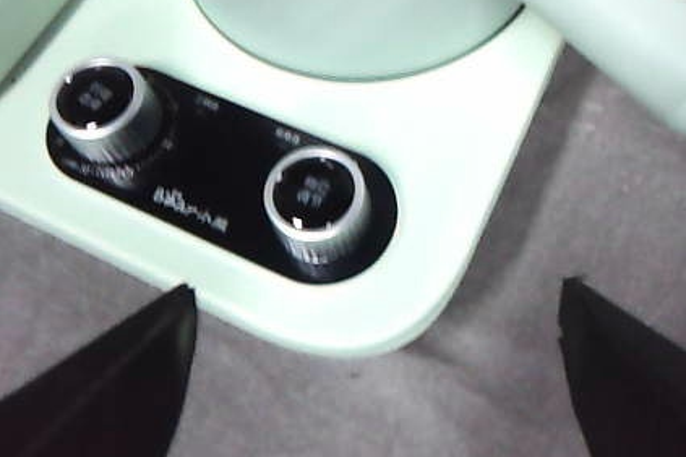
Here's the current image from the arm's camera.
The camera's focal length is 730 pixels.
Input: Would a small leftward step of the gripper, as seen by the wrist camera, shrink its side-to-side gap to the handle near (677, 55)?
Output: no
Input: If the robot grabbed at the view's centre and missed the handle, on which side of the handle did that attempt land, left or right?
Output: left
